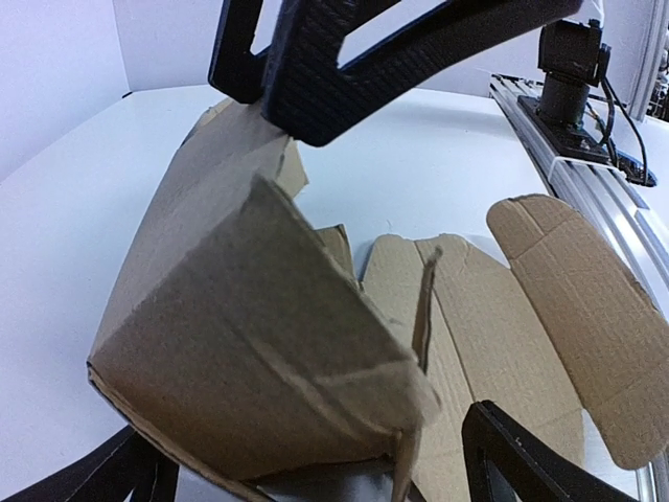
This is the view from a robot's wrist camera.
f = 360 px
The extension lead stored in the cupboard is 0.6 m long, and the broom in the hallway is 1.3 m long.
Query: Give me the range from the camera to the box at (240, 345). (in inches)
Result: 2 in
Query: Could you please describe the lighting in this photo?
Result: The scene is brightly lit, with a cool tint on the pale surface.
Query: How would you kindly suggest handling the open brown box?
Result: Gently, without crushing its flaps.
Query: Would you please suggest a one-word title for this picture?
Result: Cardboard
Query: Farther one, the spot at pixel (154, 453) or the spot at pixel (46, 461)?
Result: The spot at pixel (46, 461)
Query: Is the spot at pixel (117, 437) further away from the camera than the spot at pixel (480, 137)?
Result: No
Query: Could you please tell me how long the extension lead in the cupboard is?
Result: 0.6 m long
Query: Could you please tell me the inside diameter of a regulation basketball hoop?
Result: 18 inches, about 46 cm
